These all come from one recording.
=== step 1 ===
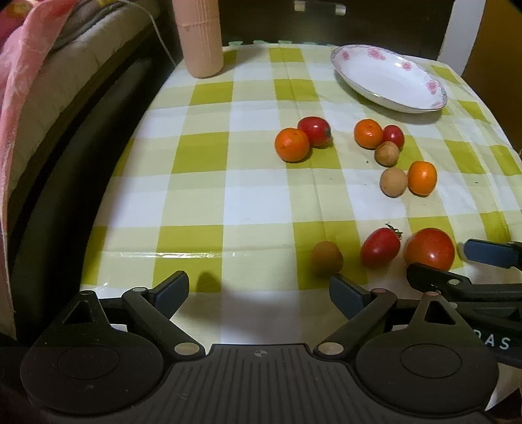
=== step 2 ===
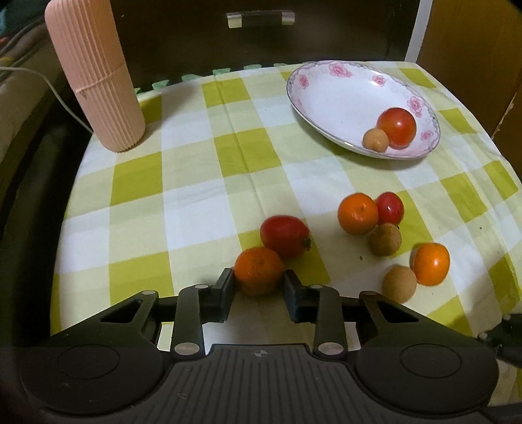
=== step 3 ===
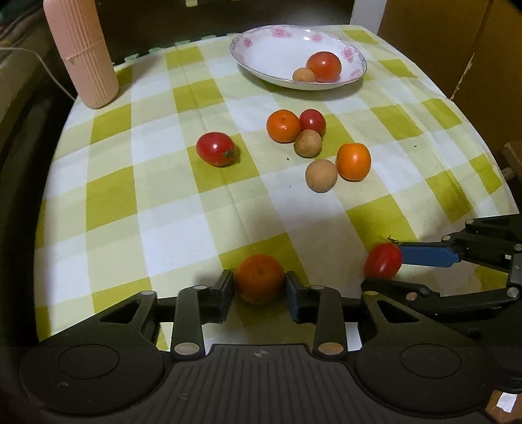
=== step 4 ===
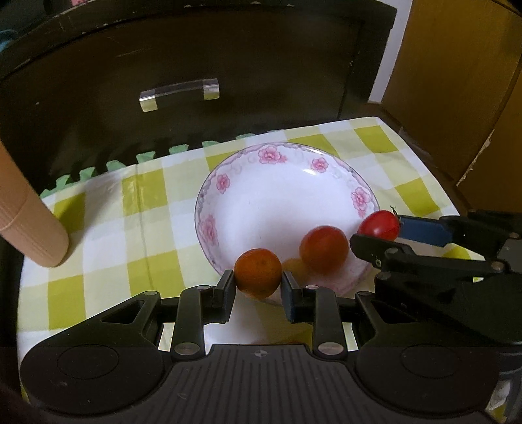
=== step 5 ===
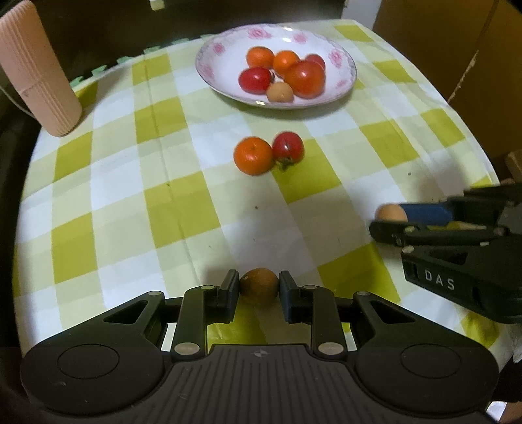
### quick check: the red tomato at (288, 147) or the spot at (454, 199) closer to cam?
The spot at (454, 199).

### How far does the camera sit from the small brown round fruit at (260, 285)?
About 140 millimeters.

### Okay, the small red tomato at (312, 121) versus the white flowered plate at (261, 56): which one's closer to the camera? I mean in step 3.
That would be the small red tomato.

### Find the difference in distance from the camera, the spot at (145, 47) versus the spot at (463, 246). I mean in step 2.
It's 68 millimeters farther away.

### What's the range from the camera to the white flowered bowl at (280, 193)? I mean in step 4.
I'd estimate 262 millimeters.

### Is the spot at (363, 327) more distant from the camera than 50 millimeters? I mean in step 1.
yep

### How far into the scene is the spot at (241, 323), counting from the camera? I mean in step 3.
That's 153 millimeters.

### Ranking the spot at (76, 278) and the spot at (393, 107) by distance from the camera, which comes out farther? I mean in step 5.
The spot at (393, 107), it's more distant.

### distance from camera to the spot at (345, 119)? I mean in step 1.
About 256 millimeters from the camera.

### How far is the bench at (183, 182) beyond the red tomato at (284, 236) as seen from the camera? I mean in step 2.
Something like 50 millimeters.

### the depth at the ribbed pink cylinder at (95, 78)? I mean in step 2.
I'd estimate 144 millimeters.

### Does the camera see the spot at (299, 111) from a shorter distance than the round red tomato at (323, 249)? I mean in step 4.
nope

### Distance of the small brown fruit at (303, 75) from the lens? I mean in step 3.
Close to 237 millimeters.

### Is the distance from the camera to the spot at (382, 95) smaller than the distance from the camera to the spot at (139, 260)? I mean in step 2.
nope

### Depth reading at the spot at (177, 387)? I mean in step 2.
It's 44 millimeters away.

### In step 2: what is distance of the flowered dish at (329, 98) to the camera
It's roughly 257 millimeters from the lens.

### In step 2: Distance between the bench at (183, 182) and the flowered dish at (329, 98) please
My estimate is 195 millimeters.

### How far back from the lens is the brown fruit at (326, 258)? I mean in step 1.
Close to 159 millimeters.

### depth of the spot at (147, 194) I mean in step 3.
Looks like 194 millimeters.

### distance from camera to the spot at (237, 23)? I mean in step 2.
Maybe 235 millimeters.

